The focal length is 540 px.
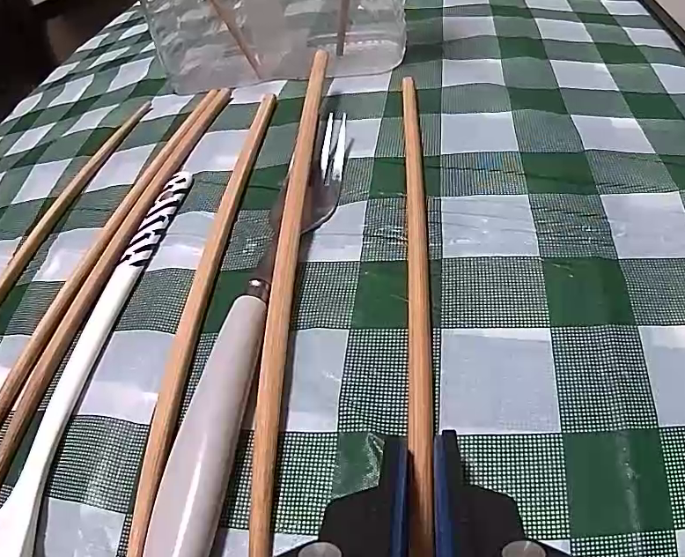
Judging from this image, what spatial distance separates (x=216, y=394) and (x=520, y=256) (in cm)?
10.0

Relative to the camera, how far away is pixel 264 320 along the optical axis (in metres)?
0.158

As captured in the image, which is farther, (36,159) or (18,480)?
(36,159)

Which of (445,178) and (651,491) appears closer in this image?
(651,491)

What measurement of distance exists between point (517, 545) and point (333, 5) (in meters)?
0.256

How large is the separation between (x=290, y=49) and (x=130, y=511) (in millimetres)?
234

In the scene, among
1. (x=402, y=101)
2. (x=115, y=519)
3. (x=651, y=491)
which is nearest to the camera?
(x=651, y=491)

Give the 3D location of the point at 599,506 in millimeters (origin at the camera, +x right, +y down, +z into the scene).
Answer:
(59, 53, 107)

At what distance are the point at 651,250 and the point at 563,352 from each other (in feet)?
0.173

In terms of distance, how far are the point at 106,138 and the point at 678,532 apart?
31.3cm

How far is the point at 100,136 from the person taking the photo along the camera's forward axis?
285 mm

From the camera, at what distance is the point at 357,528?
88 mm

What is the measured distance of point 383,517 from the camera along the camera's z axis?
0.089 metres

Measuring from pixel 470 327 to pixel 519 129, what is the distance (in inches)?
4.16

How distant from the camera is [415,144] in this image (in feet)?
0.694

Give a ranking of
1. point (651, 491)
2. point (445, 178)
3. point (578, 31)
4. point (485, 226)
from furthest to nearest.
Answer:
point (578, 31) > point (445, 178) > point (485, 226) > point (651, 491)

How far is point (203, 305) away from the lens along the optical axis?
173mm

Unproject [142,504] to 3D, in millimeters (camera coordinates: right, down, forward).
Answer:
(-54, 58, 127)

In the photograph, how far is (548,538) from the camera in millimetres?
106

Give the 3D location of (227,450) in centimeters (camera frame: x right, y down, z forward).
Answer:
(-3.0, 4.3, 13.0)

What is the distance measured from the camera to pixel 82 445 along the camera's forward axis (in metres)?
0.146

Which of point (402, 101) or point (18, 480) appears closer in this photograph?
point (18, 480)

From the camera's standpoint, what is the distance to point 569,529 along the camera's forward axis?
0.347ft
